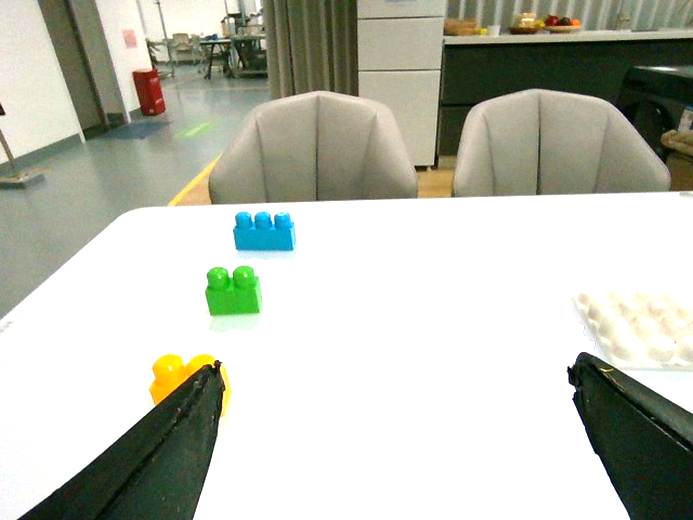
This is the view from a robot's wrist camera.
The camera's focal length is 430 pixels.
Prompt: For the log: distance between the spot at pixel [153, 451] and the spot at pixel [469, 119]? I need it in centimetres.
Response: approximately 107.5 cm

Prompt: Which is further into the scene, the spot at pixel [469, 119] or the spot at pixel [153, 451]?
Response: the spot at pixel [469, 119]

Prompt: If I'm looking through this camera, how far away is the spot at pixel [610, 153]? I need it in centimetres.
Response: approximately 97.2 cm

